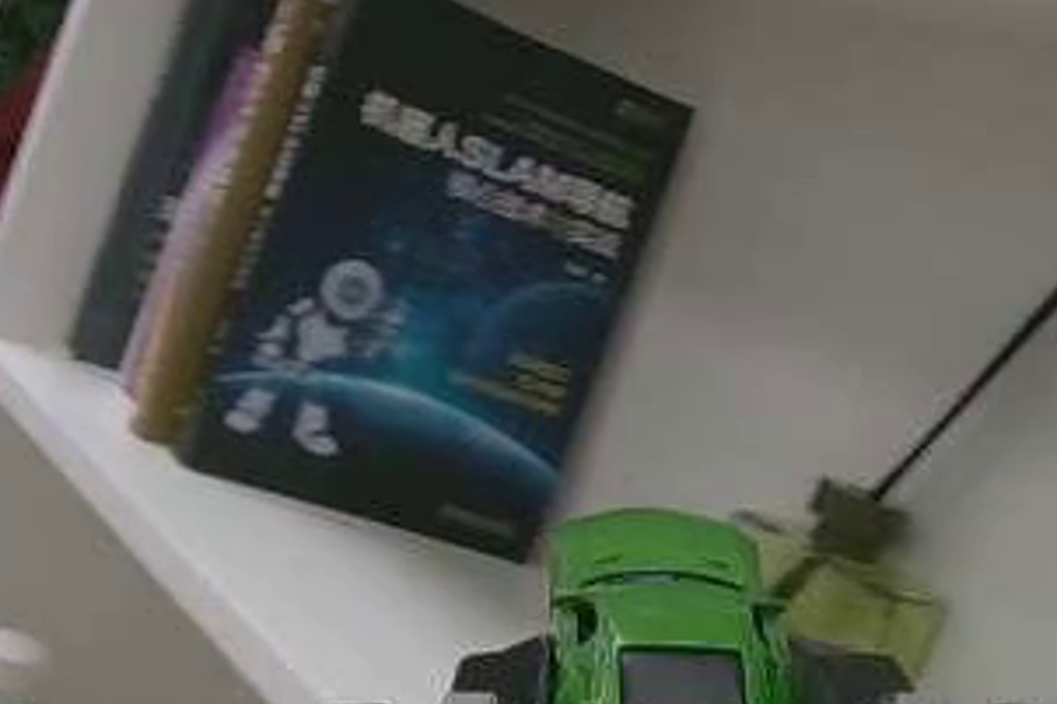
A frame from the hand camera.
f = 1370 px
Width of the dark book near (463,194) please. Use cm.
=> 6 centimeters.
